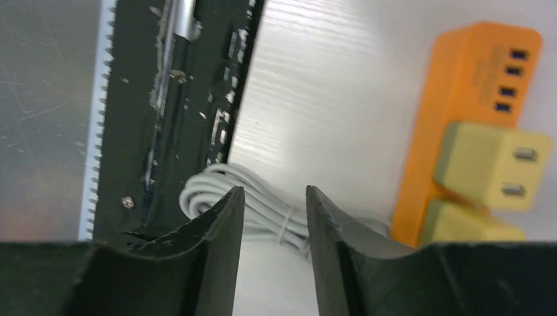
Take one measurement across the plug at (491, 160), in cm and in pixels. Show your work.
Physical size ≈ 3.8 cm
Edge pixels: (480, 203), (501, 127)
Size in the image = √((501 - 480)² + (203 - 127)²) = 79 px
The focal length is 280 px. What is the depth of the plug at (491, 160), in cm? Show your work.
Depth = focal length · physical size / size in the image = 280 · 3.8 / 79 = 13.5 cm
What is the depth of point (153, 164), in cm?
25.4
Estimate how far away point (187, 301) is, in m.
0.061
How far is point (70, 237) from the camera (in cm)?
28.6
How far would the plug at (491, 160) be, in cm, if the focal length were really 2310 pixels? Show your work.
Depth = focal length · physical size / size in the image = 2310 · 3.8 / 79 = 111.1 cm
